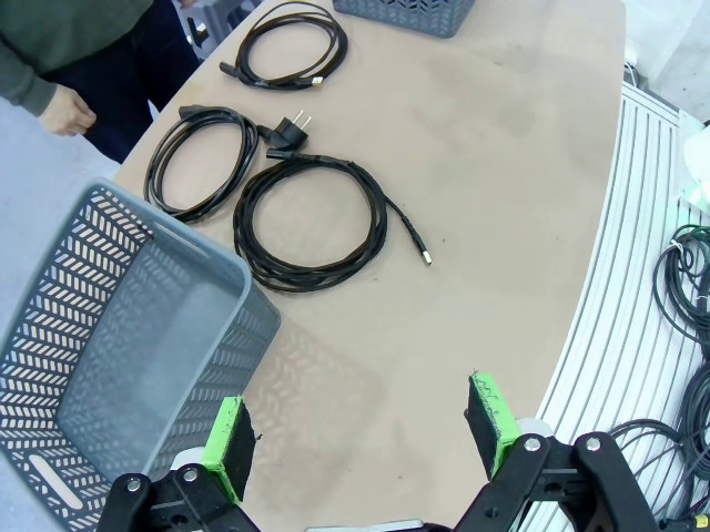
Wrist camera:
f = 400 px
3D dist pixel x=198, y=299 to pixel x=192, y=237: 5.1 inches
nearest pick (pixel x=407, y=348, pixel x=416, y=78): Pixel x=407, y=348
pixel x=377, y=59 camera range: 19.7 inches
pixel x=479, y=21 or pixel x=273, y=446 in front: Pixel x=273, y=446
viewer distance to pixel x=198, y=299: 16.3 inches
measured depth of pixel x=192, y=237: 12.0 inches
